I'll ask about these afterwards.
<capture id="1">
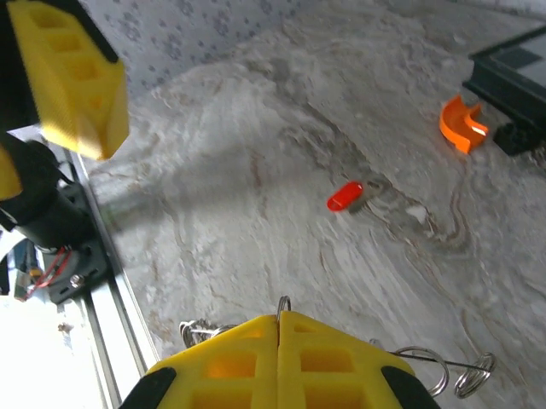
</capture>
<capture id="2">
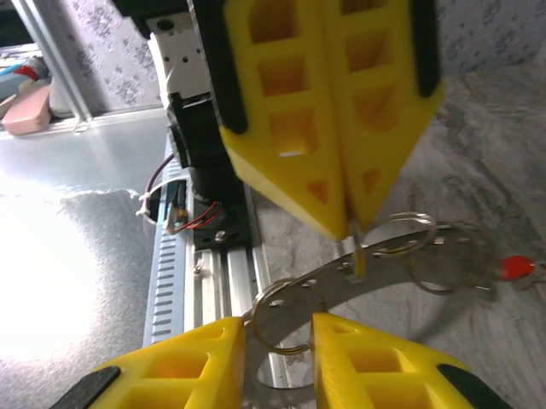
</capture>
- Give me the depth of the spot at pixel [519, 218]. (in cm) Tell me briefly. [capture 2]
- Close to 39.7 centimetres.
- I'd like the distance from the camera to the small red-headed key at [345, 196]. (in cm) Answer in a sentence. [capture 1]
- It's 37.1 centimetres away.
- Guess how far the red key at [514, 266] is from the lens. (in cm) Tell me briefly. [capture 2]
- About 34.0 centimetres.
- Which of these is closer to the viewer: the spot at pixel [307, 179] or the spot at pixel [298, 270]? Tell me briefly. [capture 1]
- The spot at pixel [298, 270].
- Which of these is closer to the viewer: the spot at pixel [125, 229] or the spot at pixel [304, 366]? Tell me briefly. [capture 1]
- The spot at pixel [304, 366], by the look of it.
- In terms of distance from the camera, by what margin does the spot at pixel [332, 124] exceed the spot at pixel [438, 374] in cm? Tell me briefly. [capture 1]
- Just about 20.9 centimetres.
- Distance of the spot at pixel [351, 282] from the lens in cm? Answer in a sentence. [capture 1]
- I'd say 31.6 centimetres.
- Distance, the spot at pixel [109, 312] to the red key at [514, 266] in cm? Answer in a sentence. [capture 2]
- I'd say 42.5 centimetres.
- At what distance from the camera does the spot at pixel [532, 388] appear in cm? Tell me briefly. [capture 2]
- Somewhere near 26.8 centimetres.
